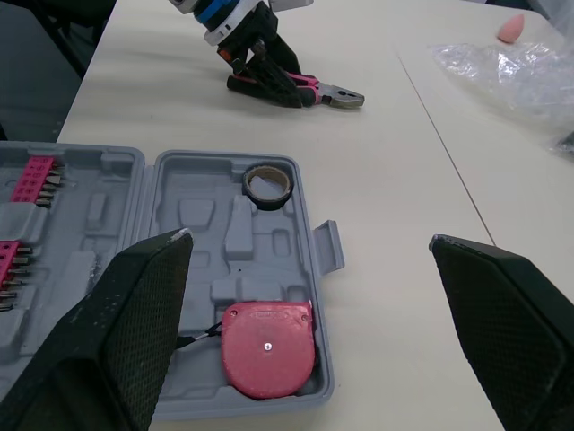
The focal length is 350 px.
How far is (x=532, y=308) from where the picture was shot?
0.063m

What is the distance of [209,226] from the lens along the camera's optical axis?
0.869ft

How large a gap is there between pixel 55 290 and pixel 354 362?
0.636 ft

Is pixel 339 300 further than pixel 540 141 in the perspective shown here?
No

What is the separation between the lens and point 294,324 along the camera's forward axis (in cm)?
21.8

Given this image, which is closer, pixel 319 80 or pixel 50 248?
pixel 50 248

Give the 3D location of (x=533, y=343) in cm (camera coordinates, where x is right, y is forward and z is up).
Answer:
(4.4, 6.2, -2.3)

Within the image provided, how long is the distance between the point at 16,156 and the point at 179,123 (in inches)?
5.25

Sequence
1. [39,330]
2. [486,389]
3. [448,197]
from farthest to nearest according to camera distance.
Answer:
[448,197], [39,330], [486,389]

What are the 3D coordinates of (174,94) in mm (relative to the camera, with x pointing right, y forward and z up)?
(-119, 361, 127)

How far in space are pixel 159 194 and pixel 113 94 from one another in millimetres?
150

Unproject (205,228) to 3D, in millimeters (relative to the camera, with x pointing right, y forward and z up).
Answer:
(-63, 263, -8)

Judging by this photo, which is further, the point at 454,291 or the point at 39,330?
the point at 39,330

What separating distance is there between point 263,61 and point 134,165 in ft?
0.545

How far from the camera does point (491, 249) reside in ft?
0.269

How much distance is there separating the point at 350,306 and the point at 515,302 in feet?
0.640

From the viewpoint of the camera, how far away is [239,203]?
27.3cm

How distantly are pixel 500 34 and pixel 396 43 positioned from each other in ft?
0.667

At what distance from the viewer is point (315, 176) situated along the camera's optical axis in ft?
1.063

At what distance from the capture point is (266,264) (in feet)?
0.826

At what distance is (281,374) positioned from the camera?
0.200 m

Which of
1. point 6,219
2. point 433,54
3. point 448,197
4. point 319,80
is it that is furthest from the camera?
point 433,54

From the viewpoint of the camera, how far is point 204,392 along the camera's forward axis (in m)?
0.200
